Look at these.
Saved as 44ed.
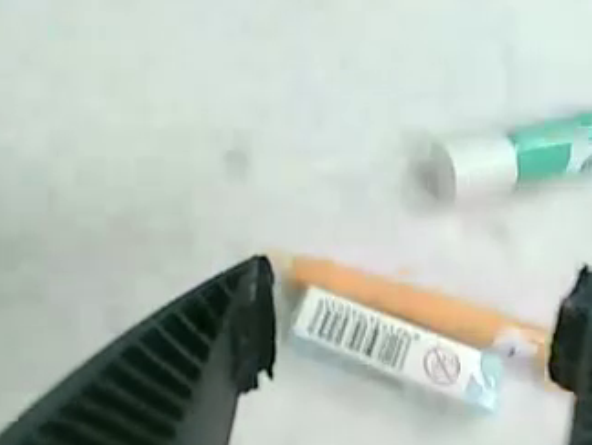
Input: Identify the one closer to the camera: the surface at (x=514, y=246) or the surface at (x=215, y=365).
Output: the surface at (x=215, y=365)
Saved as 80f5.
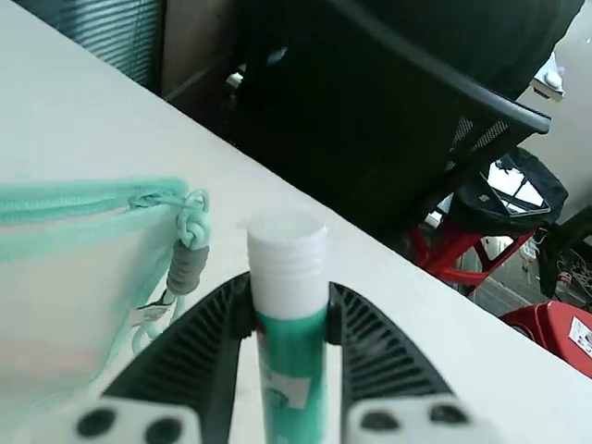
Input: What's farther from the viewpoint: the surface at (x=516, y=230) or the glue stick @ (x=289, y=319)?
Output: the surface at (x=516, y=230)
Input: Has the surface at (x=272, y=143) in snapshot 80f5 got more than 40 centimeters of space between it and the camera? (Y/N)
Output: Y
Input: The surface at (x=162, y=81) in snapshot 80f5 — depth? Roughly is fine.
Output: 141 centimeters
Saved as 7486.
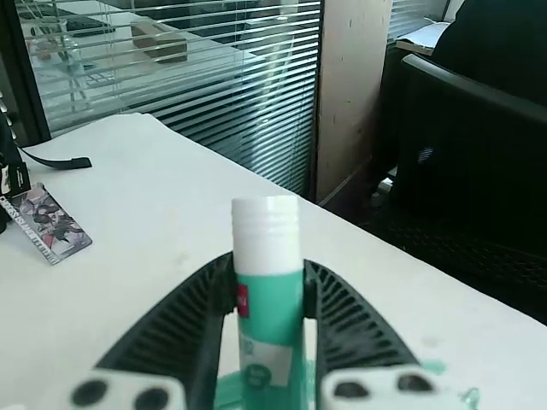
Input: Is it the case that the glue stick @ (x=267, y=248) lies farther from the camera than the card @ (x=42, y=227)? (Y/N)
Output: N
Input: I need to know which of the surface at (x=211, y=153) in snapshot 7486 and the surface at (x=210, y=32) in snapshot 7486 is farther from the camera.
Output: the surface at (x=210, y=32) in snapshot 7486
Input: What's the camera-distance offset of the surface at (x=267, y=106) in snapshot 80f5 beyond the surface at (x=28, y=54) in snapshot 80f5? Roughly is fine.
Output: 24 centimeters
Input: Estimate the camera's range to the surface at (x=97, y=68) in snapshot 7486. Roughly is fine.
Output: 71 centimeters
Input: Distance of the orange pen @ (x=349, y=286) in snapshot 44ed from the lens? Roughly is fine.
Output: 29 centimeters
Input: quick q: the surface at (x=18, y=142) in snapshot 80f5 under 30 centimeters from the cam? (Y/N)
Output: N
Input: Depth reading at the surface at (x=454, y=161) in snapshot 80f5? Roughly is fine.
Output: 70 centimeters
